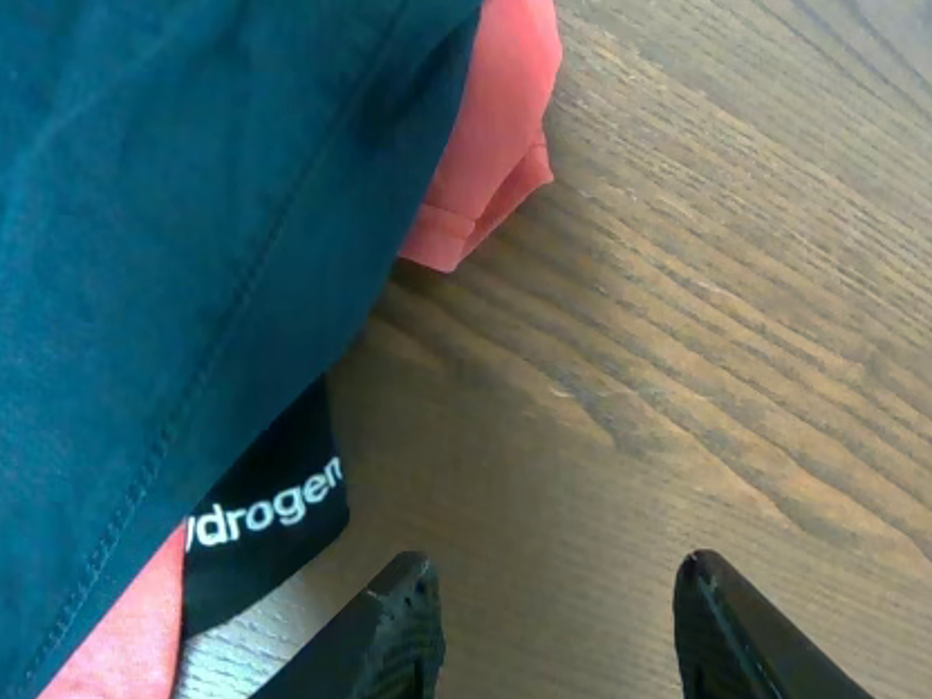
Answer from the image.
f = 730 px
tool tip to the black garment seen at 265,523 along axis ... 6.5 cm
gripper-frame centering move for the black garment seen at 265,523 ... left: 7.0 cm, then down: 4.5 cm
